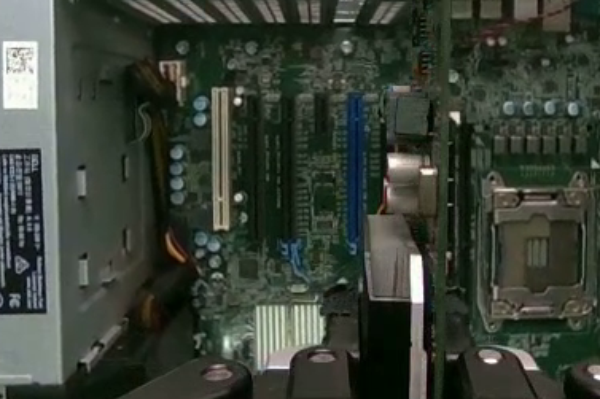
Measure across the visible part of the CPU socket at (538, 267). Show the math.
Physical size ≈ 8.2 cm
Opposite edges: (537, 190), (540, 319)
Apparent size = sqrt((540 - 537)^2 + (319 - 190)^2) = 129 px
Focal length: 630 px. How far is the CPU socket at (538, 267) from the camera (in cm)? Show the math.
Distance = focal length * physical size / apparent size = 630 * 8.2 / 129 = 40.0 cm
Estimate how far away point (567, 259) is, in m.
0.40
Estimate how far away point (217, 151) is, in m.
0.37
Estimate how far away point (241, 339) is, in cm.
38.6
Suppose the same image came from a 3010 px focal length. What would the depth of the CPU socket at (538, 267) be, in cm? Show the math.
Distance = focal length * physical size / apparent size = 3010 * 8.2 / 129 = 191.3 cm
